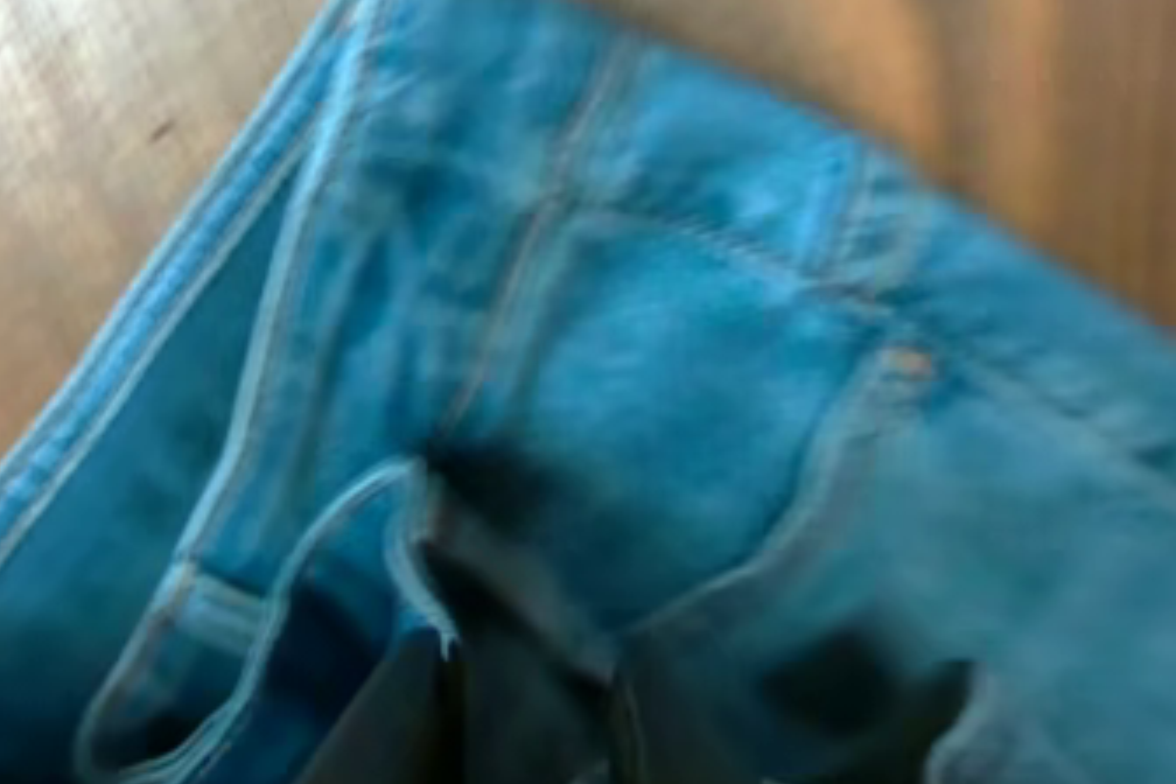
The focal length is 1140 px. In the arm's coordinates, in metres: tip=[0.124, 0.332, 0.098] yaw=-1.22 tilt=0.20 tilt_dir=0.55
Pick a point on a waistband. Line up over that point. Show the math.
Waistband: at (932, 292)
Where the gripper would land: (560, 337)
Error right in the image ≈ 0.062 m
Error up in the image ≈ 0.007 m
Image right, in the arm's axes = (cos(yaw), sin(yaw)) = (cos(-1.22), sin(-1.22)) = (0.344, -0.939)
Image up, in the arm's axes = (-sin(yaw), cos(yaw)) = (0.939, 0.344)
Move = error right · image right + error up · image up = 0.062 · (0.344, -0.939) + 0.007 · (0.939, 0.344) = (0.028, -0.056) m
Goal = tip + move = (0.124, 0.332) + (0.028, -0.056) = (0.152, 0.276) m
Length of the move = √(0.028² + (-0.056)²) = 0.063 m
Lined up already (within 0.02 m)? 0.063 ≥ 0.02, so no
